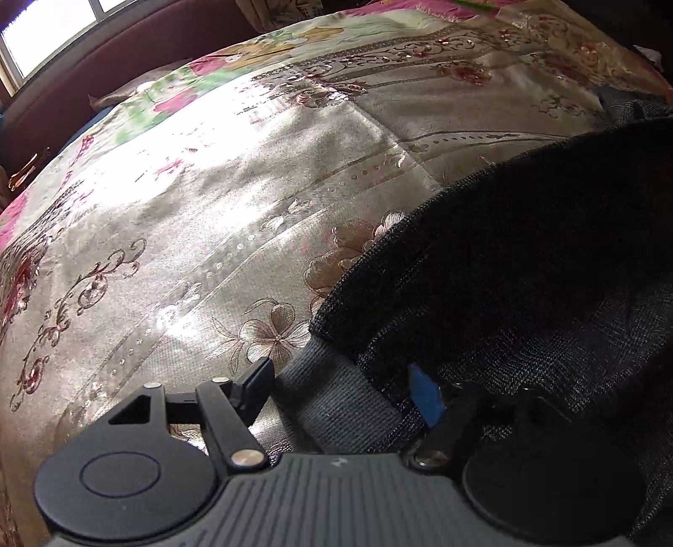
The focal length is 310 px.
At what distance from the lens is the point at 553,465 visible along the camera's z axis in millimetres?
47

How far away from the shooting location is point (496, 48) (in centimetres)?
38.0

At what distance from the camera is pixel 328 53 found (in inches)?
16.95

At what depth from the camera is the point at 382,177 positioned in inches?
9.26

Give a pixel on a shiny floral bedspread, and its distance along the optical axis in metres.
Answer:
[210, 189], 0.262 metres

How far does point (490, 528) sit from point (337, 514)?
0.027 metres

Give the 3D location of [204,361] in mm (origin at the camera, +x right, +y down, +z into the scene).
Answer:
(-82, 42, 176)

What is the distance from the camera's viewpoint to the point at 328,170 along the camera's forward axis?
24.9cm

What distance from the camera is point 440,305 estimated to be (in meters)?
0.142

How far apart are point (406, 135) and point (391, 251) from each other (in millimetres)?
173

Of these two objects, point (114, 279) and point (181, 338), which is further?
point (114, 279)

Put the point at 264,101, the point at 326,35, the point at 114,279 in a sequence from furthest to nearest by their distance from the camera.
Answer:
the point at 326,35 → the point at 264,101 → the point at 114,279

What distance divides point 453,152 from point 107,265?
33.0cm

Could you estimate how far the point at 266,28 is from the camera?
124.2 centimetres

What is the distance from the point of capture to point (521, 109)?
0.284 m

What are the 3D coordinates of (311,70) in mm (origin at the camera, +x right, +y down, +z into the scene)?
(-42, -338, 388)

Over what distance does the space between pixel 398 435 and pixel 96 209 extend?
40.1 centimetres

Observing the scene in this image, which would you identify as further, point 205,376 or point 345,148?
point 345,148
